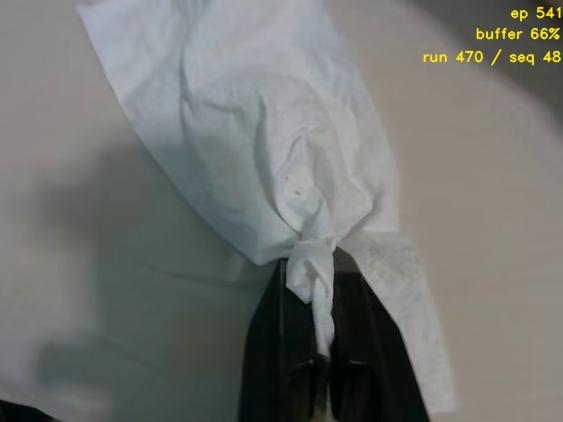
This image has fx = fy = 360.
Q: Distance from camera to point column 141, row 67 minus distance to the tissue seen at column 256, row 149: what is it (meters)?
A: 0.026
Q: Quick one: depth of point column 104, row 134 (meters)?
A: 0.124
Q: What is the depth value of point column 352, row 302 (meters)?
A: 0.070
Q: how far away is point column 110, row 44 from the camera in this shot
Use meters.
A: 0.134
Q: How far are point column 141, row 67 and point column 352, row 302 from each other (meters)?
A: 0.113
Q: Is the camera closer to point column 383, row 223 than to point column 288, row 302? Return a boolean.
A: false
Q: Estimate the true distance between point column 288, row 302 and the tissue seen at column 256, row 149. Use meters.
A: 0.050
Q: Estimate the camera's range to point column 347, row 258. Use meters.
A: 0.082
